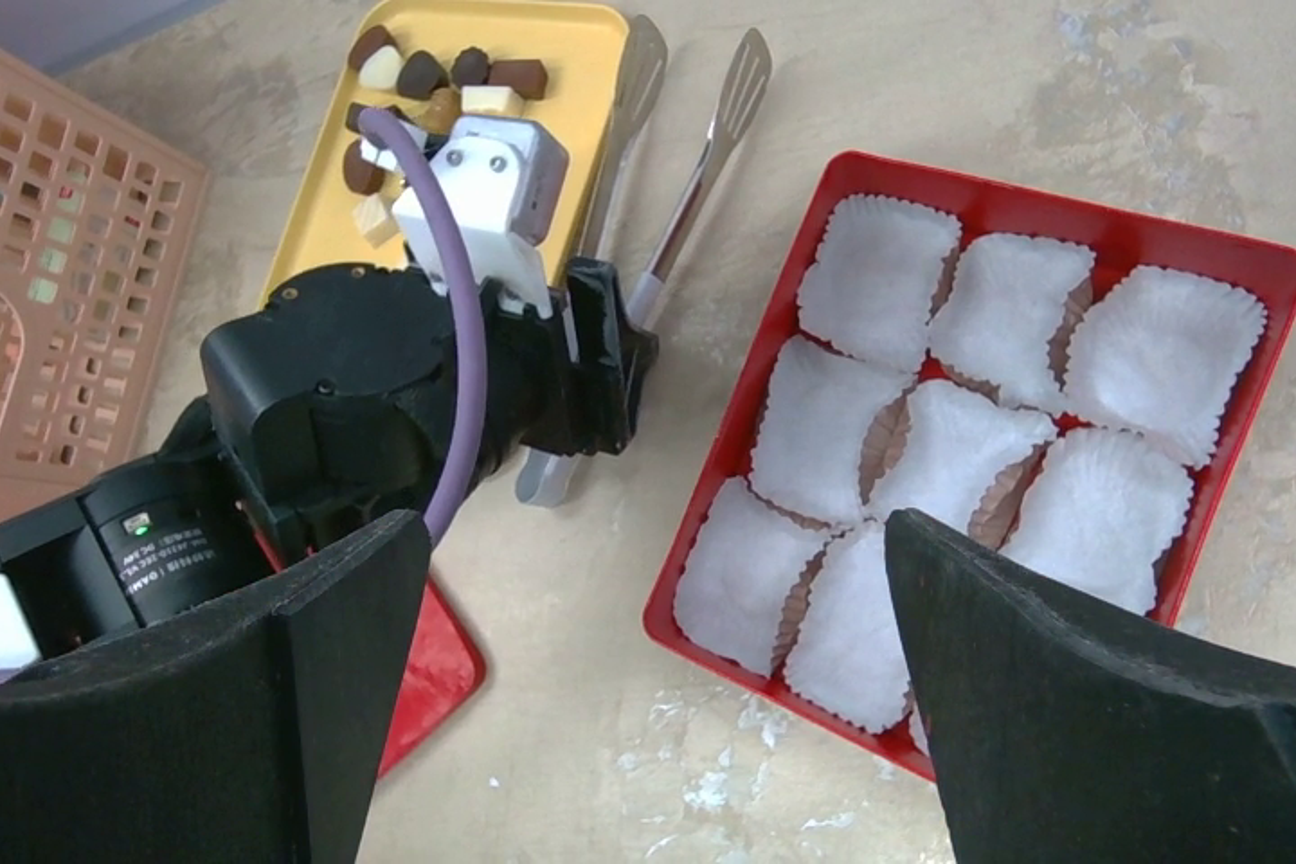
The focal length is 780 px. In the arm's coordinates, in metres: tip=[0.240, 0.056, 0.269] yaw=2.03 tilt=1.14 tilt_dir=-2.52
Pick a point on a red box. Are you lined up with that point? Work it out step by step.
Red box: pixel (1133, 238)
Going straight down, the gripper lands at: (829, 580)
Error right in the picture: about 0.142 m
Error up in the picture: about 0.144 m
Picture right, in the arm's axes = (cos(yaw), sin(yaw)) = (cos(2.03), sin(2.03)) = (-0.443, 0.896)
Picture up, in the arm's axes = (-sin(yaw), cos(yaw)) = (-0.896, -0.443)
Move = error right * picture right + error up * picture up = 0.142 * (-0.443, 0.896) + 0.144 * (-0.896, -0.443) = (-0.192, 0.063) m
Target = tip + move = (0.240, 0.056) + (-0.192, 0.063) = (0.048, 0.119) m
Distance to move = sqrt((-0.192)^2 + 0.063^2) = 0.202 m
Lined up (within 0.02 m)? 0.202 >= 0.02, so no
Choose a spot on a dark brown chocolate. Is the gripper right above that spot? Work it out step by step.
Dark brown chocolate: pixel (512, 72)
Going straight down, the gripper lands at: (829, 580)
Error right in the picture: about -0.182 m
Error up in the picture: about 0.319 m
Picture right, in the arm's axes = (cos(yaw), sin(yaw)) = (cos(2.03), sin(2.03)) = (-0.443, 0.896)
Picture up, in the arm's axes = (-sin(yaw), cos(yaw)) = (-0.896, -0.443)
Move = error right * picture right + error up * picture up = -0.182 * (-0.443, 0.896) + 0.319 * (-0.896, -0.443) = (-0.205, -0.304) m
Target = tip + move = (0.240, 0.056) + (-0.205, -0.304) = (0.035, -0.248) m
Distance to move = sqrt((-0.205)^2 + (-0.304)^2) = 0.367 m
Lined up (within 0.02 m)? 0.367 >= 0.02, so no
